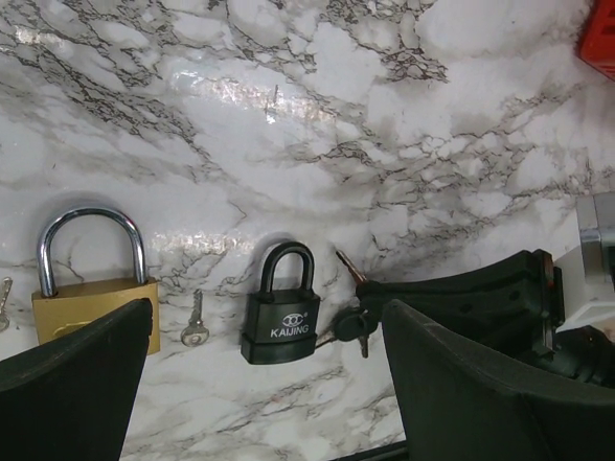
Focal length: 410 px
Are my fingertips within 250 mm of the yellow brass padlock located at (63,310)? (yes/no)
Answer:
Yes
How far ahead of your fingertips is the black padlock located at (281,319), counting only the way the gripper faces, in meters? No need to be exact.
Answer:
Roughly 0.07 m
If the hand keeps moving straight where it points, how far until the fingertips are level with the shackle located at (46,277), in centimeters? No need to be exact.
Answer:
Roughly 5 cm
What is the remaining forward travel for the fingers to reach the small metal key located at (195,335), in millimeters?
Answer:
Roughly 62 mm
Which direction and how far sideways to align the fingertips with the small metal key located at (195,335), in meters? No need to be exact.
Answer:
0.06 m left
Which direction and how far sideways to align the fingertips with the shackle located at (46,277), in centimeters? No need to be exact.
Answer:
12 cm left
